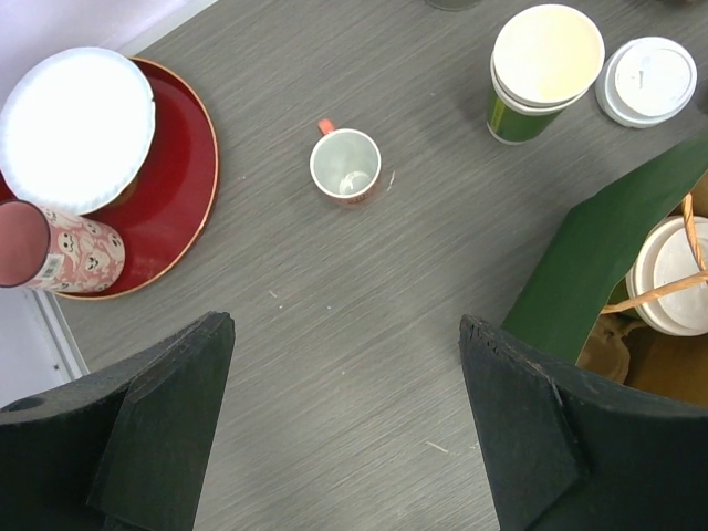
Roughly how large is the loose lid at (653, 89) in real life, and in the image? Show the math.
True size ~ 9.0 cm
Edge pixels: (615, 51), (677, 113)
Size in the image = sqrt((677 - 615)**2 + (113 - 51)**2) = 88 px
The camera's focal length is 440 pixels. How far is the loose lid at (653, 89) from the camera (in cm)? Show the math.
Distance from the camera = focal length * true size / size in the image = 440 * 9.0 / 88 = 45.0 cm
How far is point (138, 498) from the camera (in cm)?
8.3
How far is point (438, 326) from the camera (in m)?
0.47
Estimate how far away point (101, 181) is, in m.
0.50
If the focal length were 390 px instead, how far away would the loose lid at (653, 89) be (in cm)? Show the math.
Distance from the camera = focal length * true size / size in the image = 390 * 9.0 / 88 = 39.9 cm
